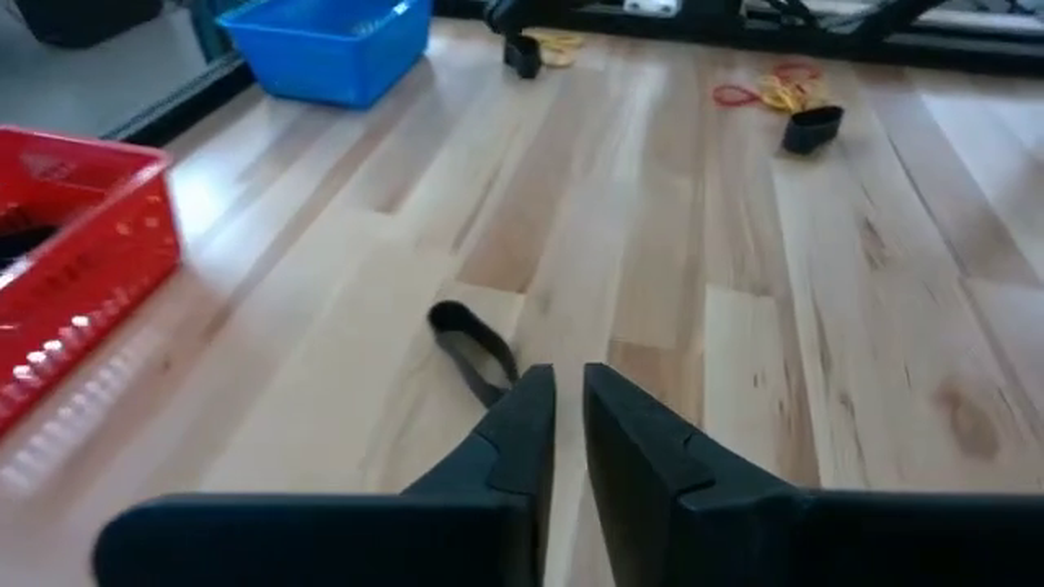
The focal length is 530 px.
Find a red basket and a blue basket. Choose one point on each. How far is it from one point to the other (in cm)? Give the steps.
Red basket: pixel (82, 186), depth ≈ 26.8 cm
Blue basket: pixel (331, 49), depth ≈ 36.3 cm
Offset in the image plane ≈ 14.8 cm
Depth offset = 36.3 − 26.8 = 9.5 cm
Straight-line distance = √(offset in the image plane² + depth offset²) = √(14.8² + 9.5²) = 17.6 cm
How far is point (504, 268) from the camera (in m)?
0.280
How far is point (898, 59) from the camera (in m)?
0.476
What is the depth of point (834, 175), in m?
0.350
